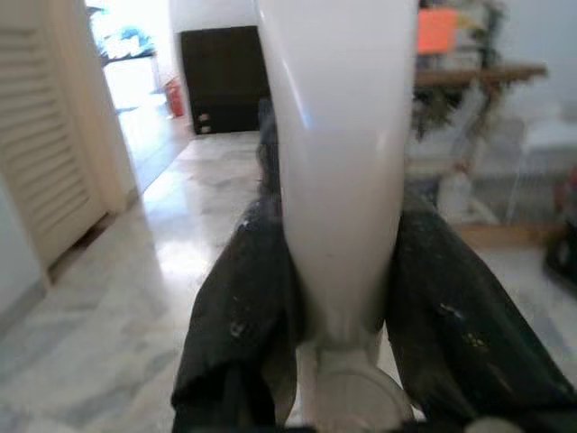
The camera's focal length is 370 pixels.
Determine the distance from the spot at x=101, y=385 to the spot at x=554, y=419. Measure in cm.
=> 111.4
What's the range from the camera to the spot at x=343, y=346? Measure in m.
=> 0.069
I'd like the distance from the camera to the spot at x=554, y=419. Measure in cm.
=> 9.2
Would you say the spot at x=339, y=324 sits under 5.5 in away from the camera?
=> yes
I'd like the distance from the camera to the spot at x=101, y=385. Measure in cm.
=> 96.4
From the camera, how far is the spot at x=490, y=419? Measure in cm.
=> 7.4
